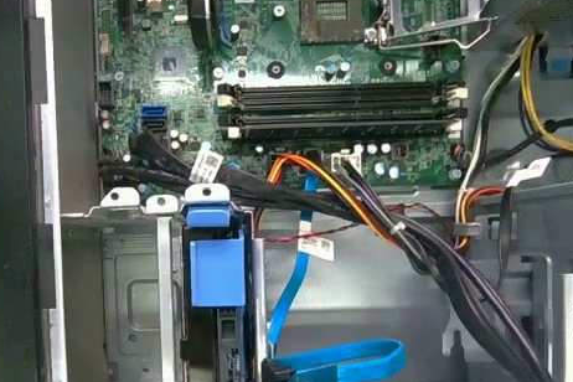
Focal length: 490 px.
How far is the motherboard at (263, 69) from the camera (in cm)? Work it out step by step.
True span ≈ 24.5 cm
Edges: (98, 69), (461, 69)
Span in pixels = 461 − 98 = 363 px
Depth = focal length × true span ÷ span in pixels = 490 × 24.5 ÷ 363 = 33.1 cm
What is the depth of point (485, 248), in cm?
29.4
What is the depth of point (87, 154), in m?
0.299
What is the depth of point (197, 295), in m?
0.195
